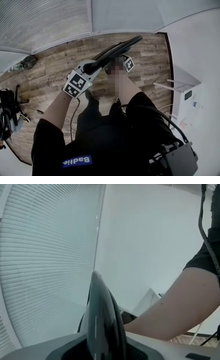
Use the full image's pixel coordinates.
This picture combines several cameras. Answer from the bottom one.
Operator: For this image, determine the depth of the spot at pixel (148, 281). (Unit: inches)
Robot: 53.0 in
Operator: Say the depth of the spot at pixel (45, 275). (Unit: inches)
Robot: 20.4 in
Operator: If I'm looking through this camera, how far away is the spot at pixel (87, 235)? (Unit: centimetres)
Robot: 100.3 cm
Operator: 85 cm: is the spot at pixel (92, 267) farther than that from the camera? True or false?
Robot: True
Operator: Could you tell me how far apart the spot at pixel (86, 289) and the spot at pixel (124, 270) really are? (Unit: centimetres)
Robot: 64.4 cm
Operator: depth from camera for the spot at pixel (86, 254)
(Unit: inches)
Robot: 41.6 in
